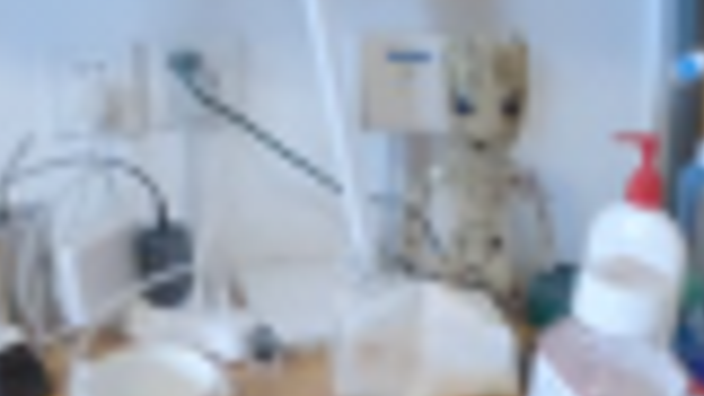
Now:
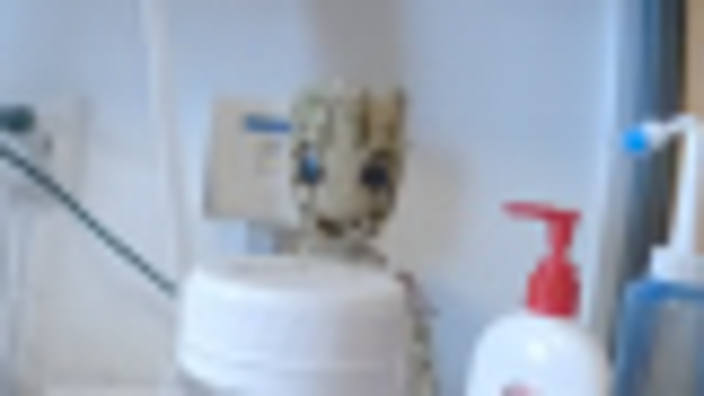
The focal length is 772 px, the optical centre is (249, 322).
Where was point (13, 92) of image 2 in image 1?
[179, 39]
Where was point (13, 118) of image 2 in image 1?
[184, 61]
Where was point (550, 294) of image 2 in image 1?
[642, 192]
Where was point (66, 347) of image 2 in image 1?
[243, 242]
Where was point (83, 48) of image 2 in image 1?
out of view
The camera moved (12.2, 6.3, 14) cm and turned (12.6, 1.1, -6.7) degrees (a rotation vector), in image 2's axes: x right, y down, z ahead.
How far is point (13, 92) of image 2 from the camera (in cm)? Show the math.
Same point in image 1: (179, 39)
Lens distortion: too large to triangulate
Depth ≈ 54.1 cm
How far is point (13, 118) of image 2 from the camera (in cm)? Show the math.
Same point in image 1: (184, 61)
Lens distortion: too large to triangulate
Depth ≈ 53.2 cm
